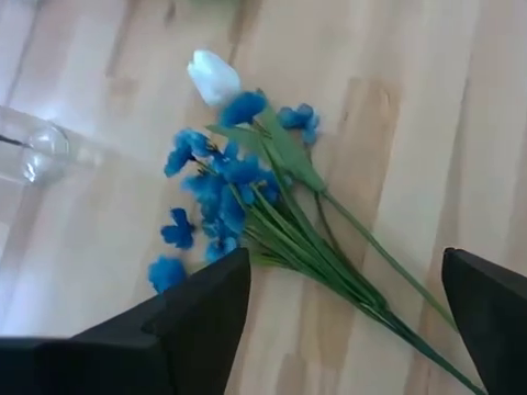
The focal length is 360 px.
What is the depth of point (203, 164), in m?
0.280
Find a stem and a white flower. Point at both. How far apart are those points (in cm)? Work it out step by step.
Stem: pixel (336, 203), depth: about 26.4 cm
White flower: pixel (214, 76), depth: about 26.2 cm
Difference in the image plane: about 13.0 cm
Depth difference = 26.4 - 26.2 = 0.2 cm
Total distance = sqrt(difference in the image plane^2 + depth difference^2) = sqrt(13.0^2 + 0.2^2) = 13.0 cm
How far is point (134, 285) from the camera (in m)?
0.282
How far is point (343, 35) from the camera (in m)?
0.285
